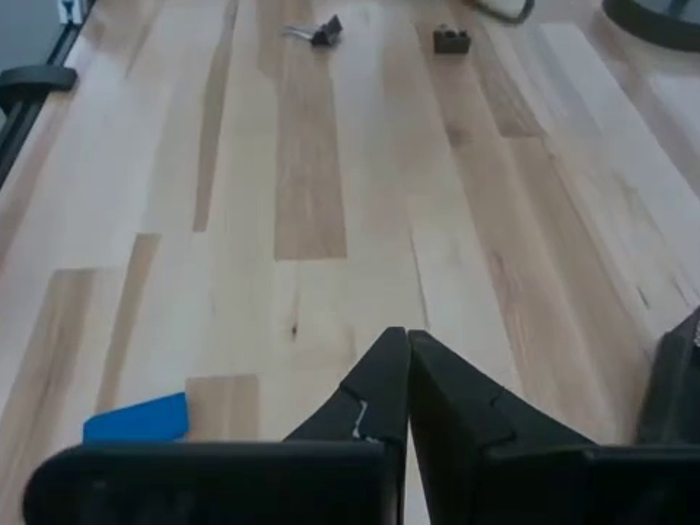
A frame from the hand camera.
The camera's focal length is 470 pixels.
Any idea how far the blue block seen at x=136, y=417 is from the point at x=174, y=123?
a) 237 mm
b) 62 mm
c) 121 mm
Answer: a) 237 mm
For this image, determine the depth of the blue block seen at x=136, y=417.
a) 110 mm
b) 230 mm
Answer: b) 230 mm
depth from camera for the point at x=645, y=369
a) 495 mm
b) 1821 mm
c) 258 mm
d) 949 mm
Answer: c) 258 mm
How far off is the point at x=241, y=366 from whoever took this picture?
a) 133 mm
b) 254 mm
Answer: b) 254 mm
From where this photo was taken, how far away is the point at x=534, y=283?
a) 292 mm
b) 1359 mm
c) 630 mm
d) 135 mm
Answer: a) 292 mm
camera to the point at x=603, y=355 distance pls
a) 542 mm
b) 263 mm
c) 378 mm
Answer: b) 263 mm
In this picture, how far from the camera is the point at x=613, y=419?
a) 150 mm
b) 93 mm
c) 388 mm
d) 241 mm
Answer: d) 241 mm
